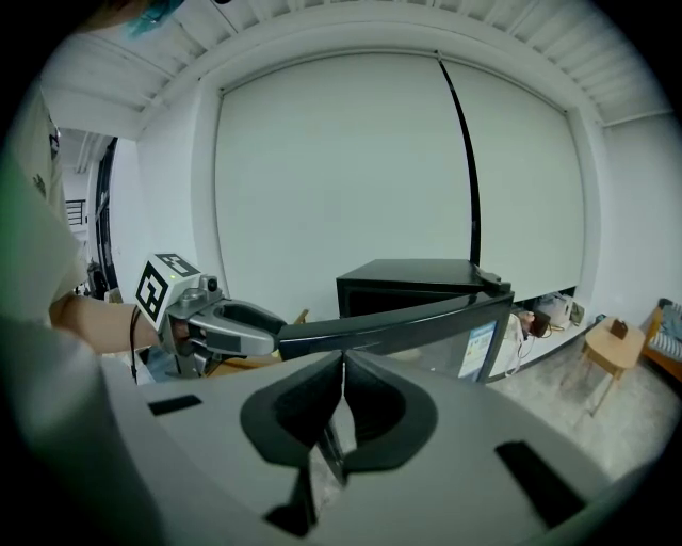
- the point at 445,141 depth: 29 inches
- distance between the point at 299,137 and the point at 445,141: 36 inches
- distance camera to the point at 299,137: 32 inches
- range the point at 236,185 to the point at 323,211: 26 inches
- the point at 236,185 distance to camera: 35 inches
- direct distance the point at 435,240–the point at 451,203: 10 inches
